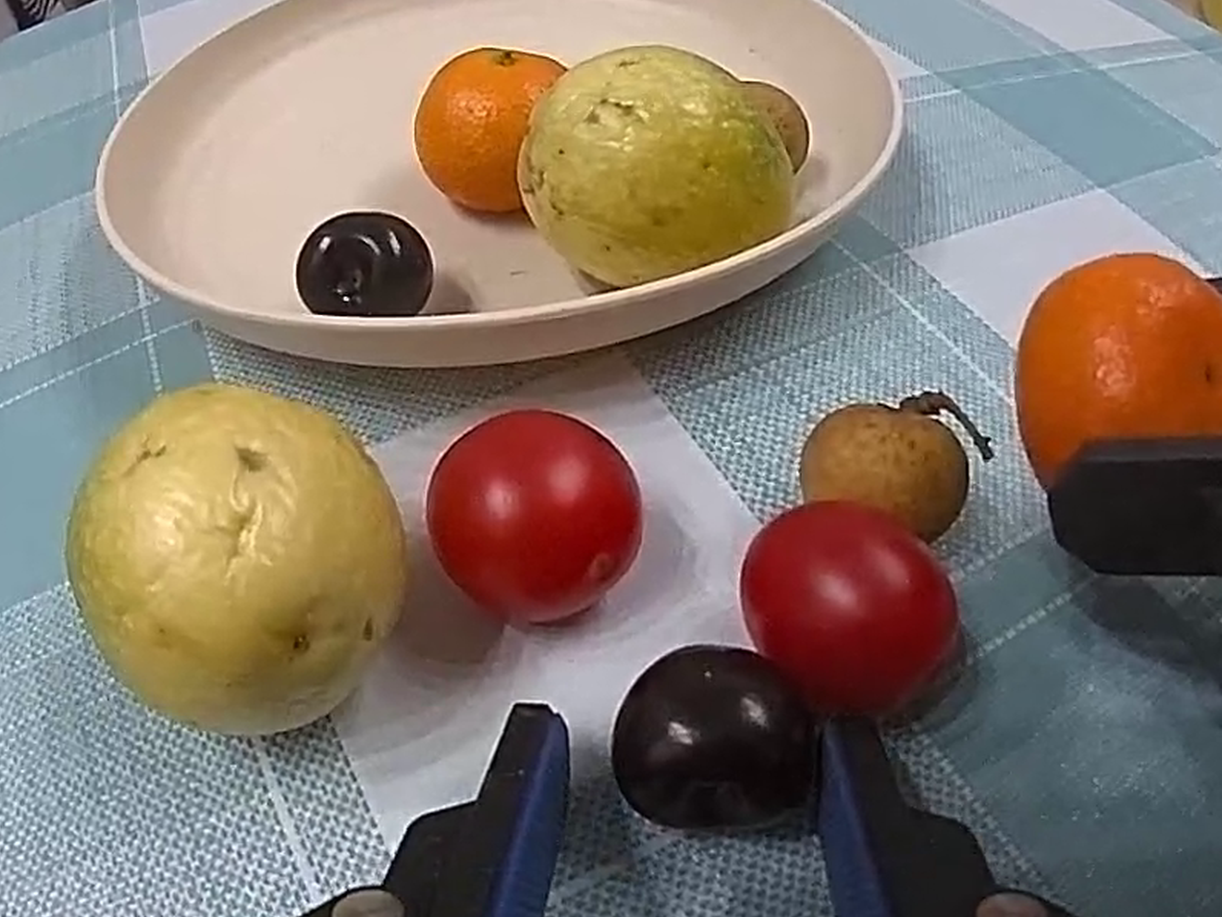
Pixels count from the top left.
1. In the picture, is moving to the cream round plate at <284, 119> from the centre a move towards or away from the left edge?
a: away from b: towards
b
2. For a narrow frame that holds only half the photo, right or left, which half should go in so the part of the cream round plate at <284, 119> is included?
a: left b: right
a
